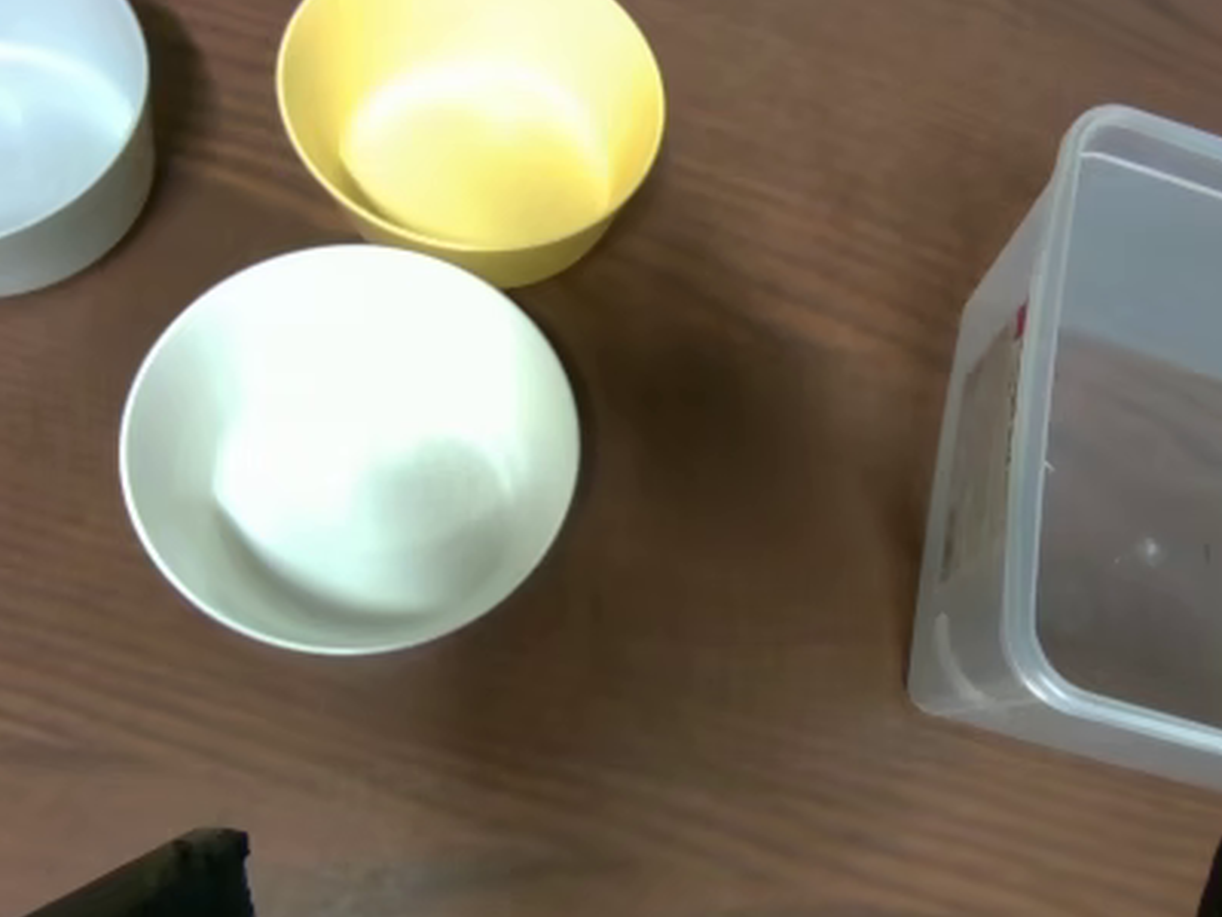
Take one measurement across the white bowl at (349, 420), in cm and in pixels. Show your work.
Real size ≈ 12.1 cm
Edges: (123, 449), (578, 449)
Apparent size = 578 − 123 = 455 px
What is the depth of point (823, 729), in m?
0.322
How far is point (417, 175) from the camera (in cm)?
34.8
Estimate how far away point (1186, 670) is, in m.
0.356
